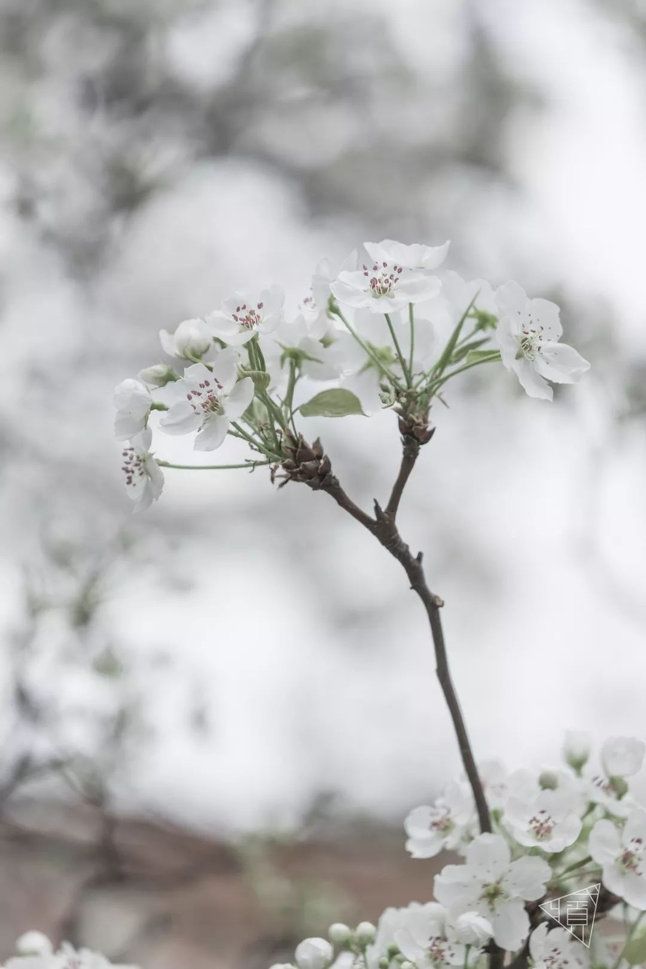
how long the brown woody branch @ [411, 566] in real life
It's about 0.153 m long.

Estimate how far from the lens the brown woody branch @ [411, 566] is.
0.375 m from the camera.

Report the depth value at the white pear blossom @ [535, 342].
The depth is 0.384 m.

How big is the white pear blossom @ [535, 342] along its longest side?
0.032 m or so.

